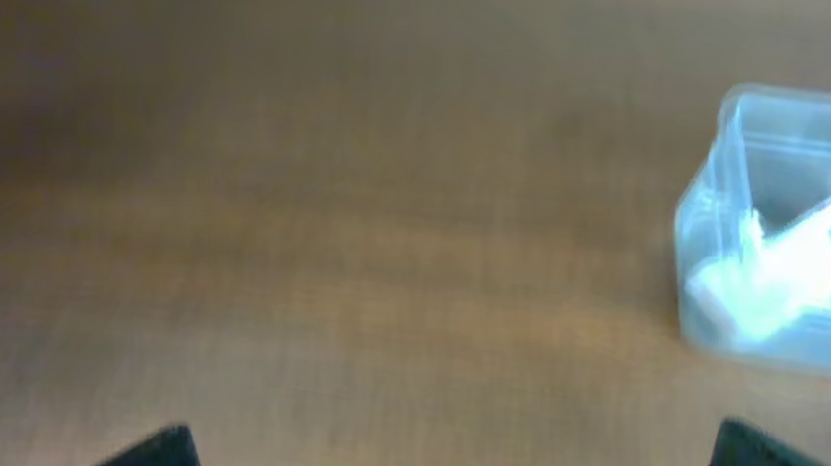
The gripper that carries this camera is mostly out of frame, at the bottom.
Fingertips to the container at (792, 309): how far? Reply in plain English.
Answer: I estimate 21.8 centimeters.
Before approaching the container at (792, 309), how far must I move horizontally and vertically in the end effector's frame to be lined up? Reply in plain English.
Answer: It's 15.6 centimeters right and 5.5 centimeters down.
